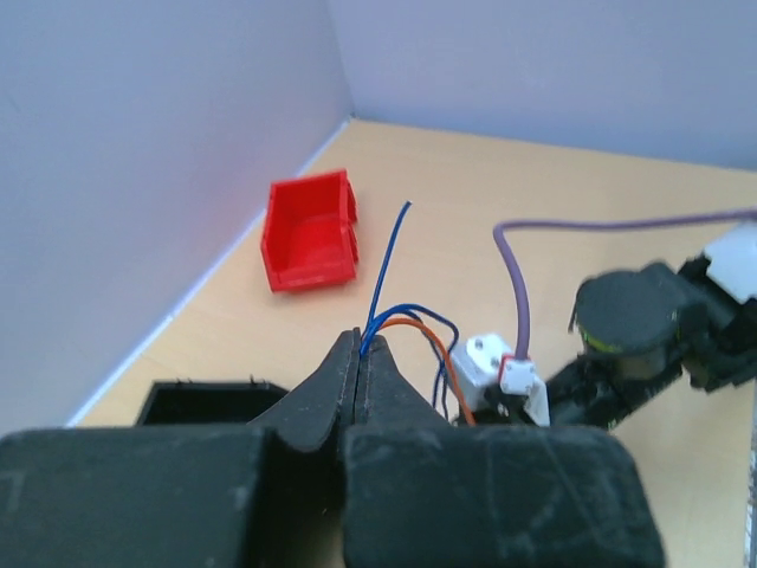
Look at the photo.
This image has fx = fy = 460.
the black bin @ column 207, row 401 range from camera ... 52 centimetres
true width of the red bin @ column 309, row 231 ... 13 centimetres
the red bin @ column 309, row 231 to the black bin @ column 207, row 401 dist ... 32 centimetres
depth reading for the red bin @ column 309, row 231 ... 74 centimetres
